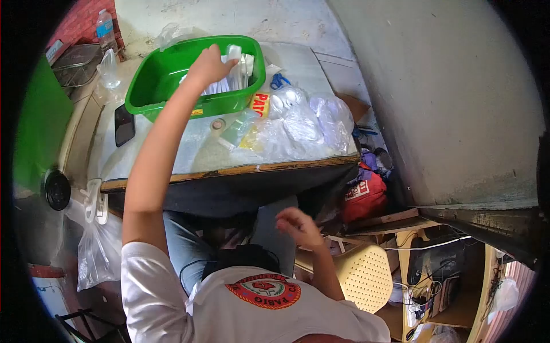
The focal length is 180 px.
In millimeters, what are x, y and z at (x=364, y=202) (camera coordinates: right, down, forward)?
(544, 180, 1067)

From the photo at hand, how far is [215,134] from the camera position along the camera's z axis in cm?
43.4

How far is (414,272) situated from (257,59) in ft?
3.708

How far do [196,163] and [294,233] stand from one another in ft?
0.961

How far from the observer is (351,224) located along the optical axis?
4.033ft

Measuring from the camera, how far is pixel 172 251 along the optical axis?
1.649ft

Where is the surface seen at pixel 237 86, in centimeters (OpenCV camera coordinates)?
(-12.0, -23.6, 40.8)

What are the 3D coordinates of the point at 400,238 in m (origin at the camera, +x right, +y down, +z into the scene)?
(0.592, 0.317, 0.693)

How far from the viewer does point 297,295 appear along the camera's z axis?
266 millimetres

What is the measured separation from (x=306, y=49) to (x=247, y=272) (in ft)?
2.865

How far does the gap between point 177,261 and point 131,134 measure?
0.446 metres

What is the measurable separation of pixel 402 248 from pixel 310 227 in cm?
66.5

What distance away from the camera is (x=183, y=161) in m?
0.397

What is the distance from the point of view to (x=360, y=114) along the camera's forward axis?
1159mm

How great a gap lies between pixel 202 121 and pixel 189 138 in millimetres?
66

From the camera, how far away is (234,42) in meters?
0.427

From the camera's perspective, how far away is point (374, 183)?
1133 mm

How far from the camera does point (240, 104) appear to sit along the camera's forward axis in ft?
1.463
